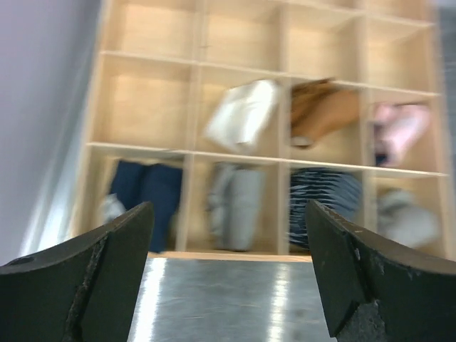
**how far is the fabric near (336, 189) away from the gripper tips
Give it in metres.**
0.222 m

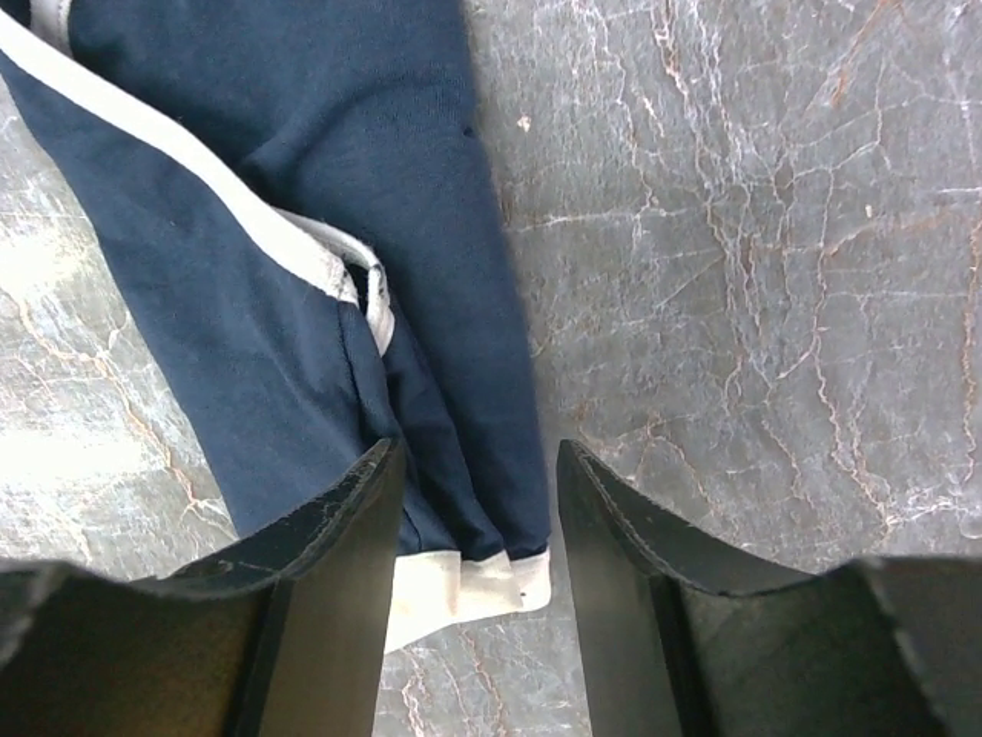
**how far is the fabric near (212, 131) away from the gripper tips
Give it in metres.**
0.095 m

